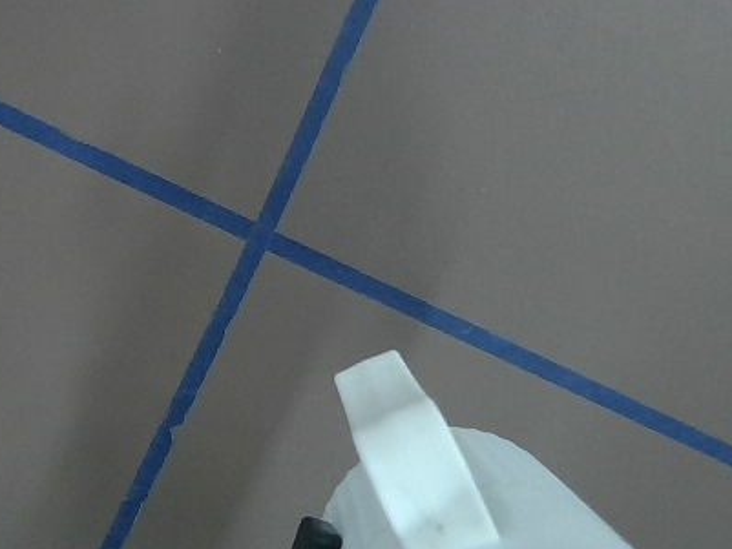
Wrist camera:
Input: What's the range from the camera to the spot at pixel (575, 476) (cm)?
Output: 42.8 centimetres.
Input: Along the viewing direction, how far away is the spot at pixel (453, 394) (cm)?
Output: 41.5 centimetres.
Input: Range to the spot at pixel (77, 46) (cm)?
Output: 37.3 centimetres.
